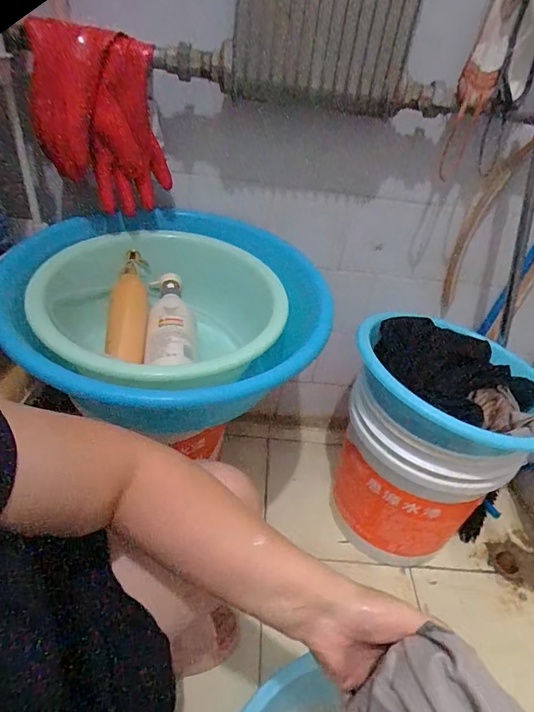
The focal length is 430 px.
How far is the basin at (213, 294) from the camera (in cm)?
67.4
